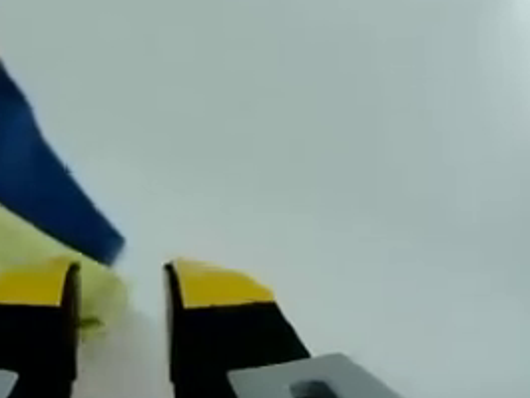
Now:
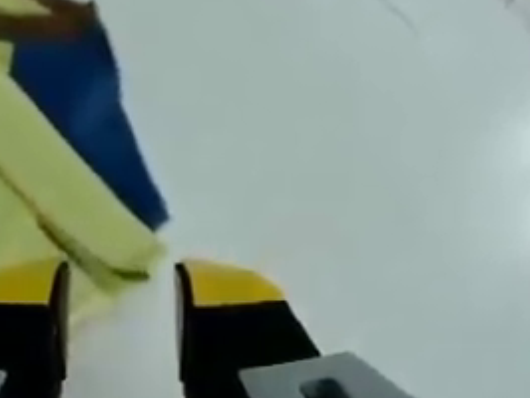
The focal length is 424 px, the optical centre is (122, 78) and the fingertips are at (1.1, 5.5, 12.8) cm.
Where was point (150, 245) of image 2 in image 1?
[105, 279]
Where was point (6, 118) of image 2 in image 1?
out of view
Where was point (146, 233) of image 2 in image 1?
[97, 269]
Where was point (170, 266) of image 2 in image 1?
[146, 281]
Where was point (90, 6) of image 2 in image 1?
out of view
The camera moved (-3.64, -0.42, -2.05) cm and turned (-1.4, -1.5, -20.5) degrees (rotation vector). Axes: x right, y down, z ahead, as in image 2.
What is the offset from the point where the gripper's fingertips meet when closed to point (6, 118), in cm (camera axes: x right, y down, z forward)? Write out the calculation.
In image 1: out of view, so can't triangulate
Depth by eye ≈ 18.1 cm
Right of the camera ≈ -5.1 cm
Down from the camera ≈ 1.8 cm
From the fingertips = (right, down, depth) - fingertips = (-5.1, 1.8, 18.1) - (1.1, 5.5, 12.8) = (-6.2, -3.7, 5.3) cm
Between the fingers? no
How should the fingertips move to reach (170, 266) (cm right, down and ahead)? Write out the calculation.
In image 1: (146, 281)
Lens distortion: too large to triangulate
Depth by eye ≈ 15.8 cm
Right of the camera ≈ 1.9 cm
Down from the camera ≈ 7.6 cm
From the fingertips = (right, down, depth) - fingertips = (1.9, 7.6, 15.8) - (1.1, 5.5, 12.8) = (0.8, 2.1, 3.0) cm
Between the fingers? no
